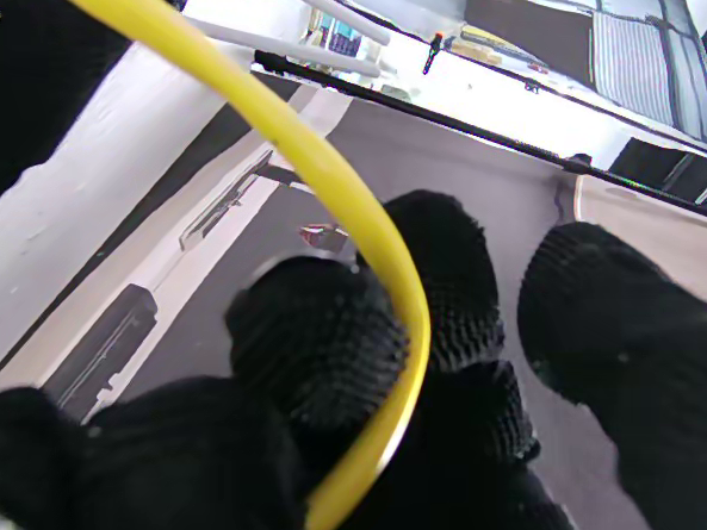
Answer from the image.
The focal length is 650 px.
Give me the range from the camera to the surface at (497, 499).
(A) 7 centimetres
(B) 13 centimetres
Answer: (B)
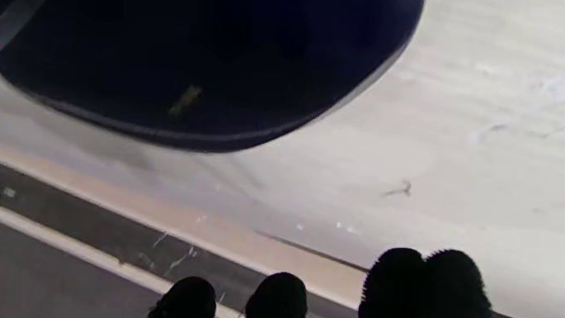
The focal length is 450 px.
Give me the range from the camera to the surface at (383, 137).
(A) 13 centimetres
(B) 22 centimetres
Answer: (B)
